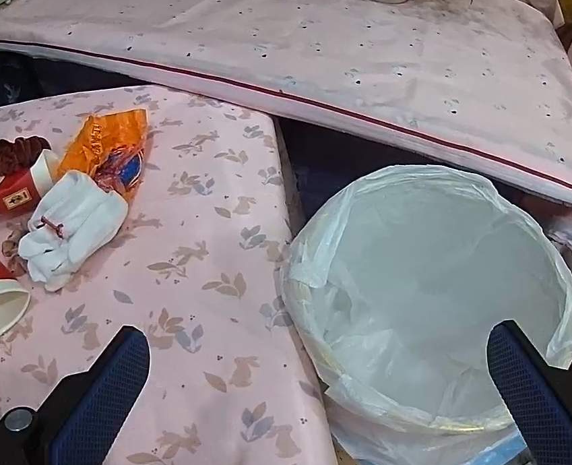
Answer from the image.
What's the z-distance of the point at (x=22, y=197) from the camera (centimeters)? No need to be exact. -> Roughly 34 cm.
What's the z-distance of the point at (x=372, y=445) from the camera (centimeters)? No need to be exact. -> Roughly 27 cm.
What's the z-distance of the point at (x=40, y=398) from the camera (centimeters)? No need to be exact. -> Roughly 25 cm.
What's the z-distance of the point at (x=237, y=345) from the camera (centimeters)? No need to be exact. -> Roughly 29 cm.
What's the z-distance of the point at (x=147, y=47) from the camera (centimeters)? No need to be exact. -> Roughly 51 cm.
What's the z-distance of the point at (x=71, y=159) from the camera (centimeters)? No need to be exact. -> Roughly 38 cm.
